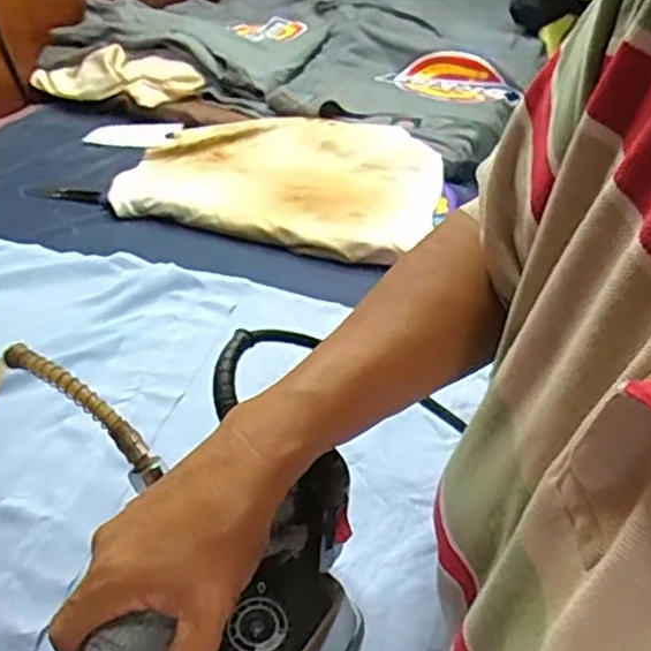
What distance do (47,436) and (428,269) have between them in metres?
0.348

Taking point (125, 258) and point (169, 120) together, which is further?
point (169, 120)

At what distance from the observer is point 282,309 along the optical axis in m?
0.710

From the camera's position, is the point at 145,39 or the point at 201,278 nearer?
the point at 201,278

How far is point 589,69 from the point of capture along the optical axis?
0.897 ft

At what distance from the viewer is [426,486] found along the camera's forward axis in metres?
0.531

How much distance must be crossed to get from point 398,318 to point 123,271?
459 mm

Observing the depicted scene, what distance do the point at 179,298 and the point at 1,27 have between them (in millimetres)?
703

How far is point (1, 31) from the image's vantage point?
3.761ft

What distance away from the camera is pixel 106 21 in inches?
43.69

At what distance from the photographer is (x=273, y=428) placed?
32.0 cm

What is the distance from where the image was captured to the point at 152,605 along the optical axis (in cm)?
29.9

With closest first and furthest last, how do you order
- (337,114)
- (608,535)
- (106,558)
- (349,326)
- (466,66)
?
1. (608,535)
2. (106,558)
3. (349,326)
4. (337,114)
5. (466,66)

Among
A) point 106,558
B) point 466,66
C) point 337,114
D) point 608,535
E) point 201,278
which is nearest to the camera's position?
point 608,535

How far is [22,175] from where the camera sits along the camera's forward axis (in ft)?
3.001

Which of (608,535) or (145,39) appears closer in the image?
(608,535)

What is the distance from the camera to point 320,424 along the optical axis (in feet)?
1.082

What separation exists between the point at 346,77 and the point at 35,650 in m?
0.969

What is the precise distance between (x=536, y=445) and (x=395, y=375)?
0.343 ft

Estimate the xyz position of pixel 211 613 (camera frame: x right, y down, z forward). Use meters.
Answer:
(-0.048, 0.122, 0.302)

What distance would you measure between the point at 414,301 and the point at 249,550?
5.63 inches

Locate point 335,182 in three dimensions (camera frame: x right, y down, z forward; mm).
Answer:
(12, -167, 870)

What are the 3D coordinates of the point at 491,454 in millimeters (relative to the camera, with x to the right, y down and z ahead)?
(67, 52, 293)
